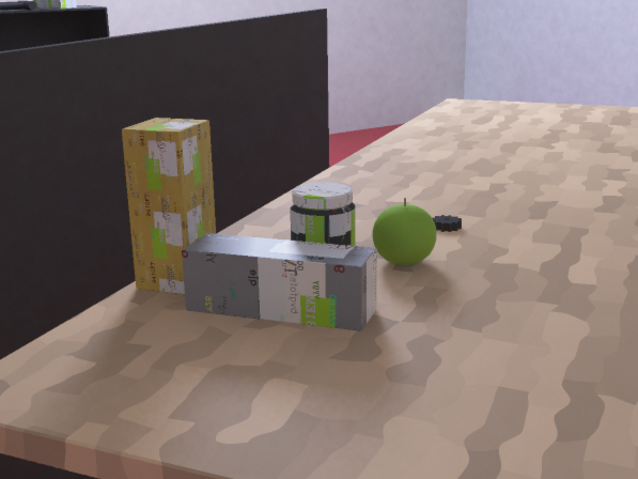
Q: nearer the camera? the box at x=167, y=196 or the gear at x=447, y=222
A: The box
Q: Between the gear at x=447, y=222 and the box at x=167, y=196, how far is it?
A: 421 mm
Q: Which one is closer up, the surface at x=332, y=289 or the surface at x=284, y=233?
A: The surface at x=332, y=289
Q: Find the depth of the surface at x=195, y=287.
A: 900 mm
Q: Not the pixel distance, the real one: how far is the surface at x=332, y=289 from the surface at x=171, y=230?
A: 209 mm
